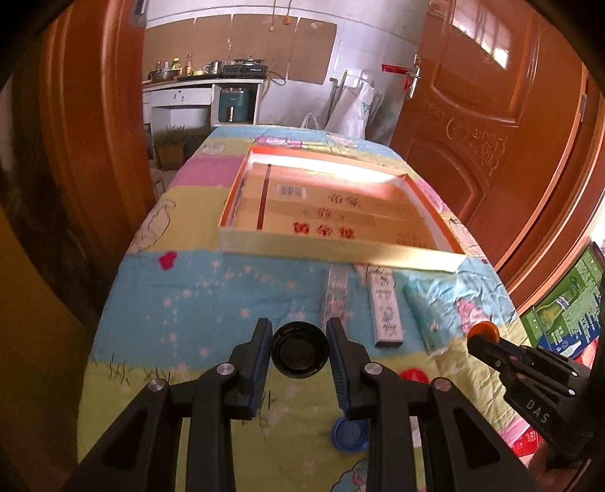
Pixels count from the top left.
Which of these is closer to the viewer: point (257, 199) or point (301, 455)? point (301, 455)
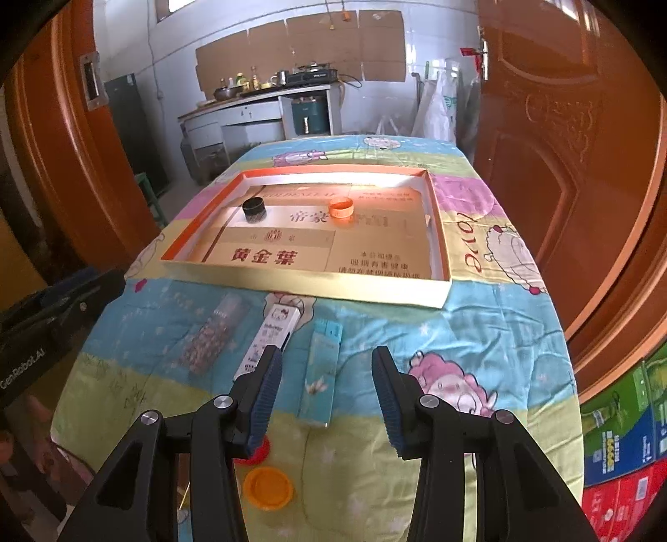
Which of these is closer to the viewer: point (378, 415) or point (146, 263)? point (378, 415)
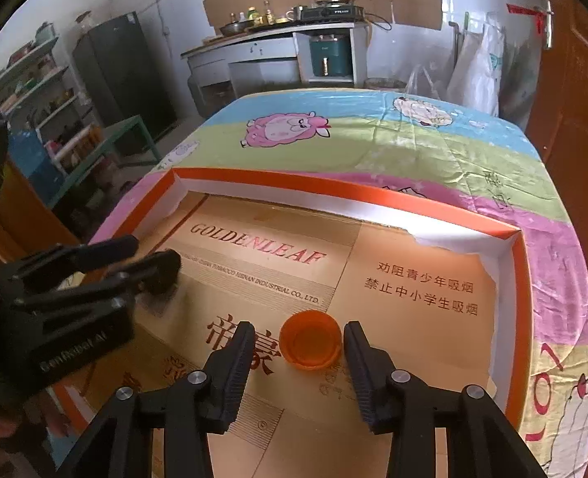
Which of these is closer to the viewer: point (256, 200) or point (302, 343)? point (302, 343)
